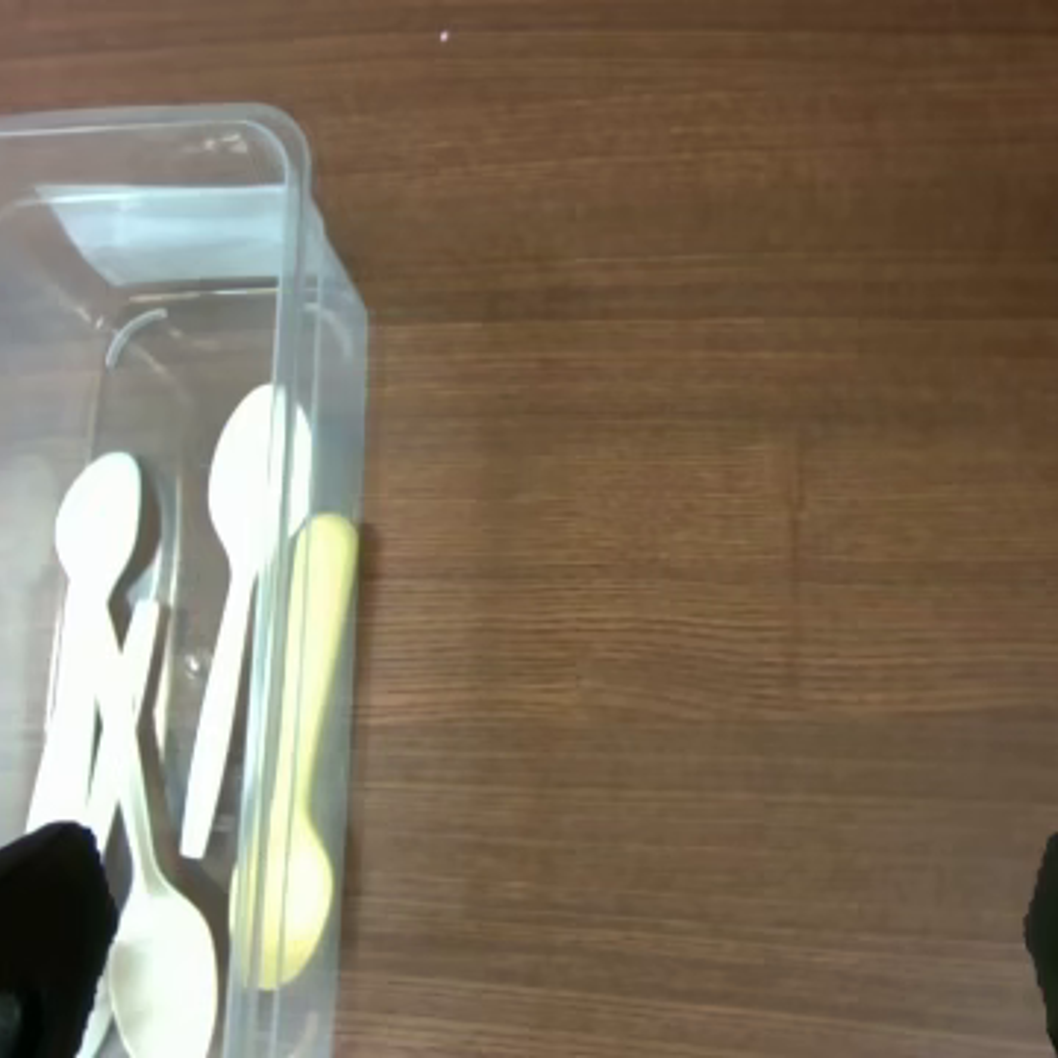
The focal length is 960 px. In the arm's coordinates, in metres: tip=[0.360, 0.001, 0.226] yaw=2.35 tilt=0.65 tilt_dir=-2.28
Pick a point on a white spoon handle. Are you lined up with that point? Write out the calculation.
White spoon handle: pixel (213, 715)
Where the gripper would land if it went straight down: (609, 782)
Offset right in the image ≈ -0.142 m
Offset up in the image ≈ 0.021 m
Image right, in the arm's axes = (cos(yaw), sin(yaw)) = (cos(2.35), sin(2.35)) = (-0.703, 0.711)
Image up, in the arm's axes = (-sin(yaw), cos(yaw)) = (-0.711, -0.703)
Move = offset right × image right + offset up × image up = -0.142 × (-0.703, 0.711) + 0.021 × (-0.711, -0.703) = (0.085, -0.116) m
Target = tip + move = (0.360, 0.001) + (0.085, -0.116) = (0.445, -0.115) m
Length of the move = √(0.085² + (-0.116)²) = 0.144 m
Lined up (within 0.02 m)? 0.144 ≥ 0.02, so no
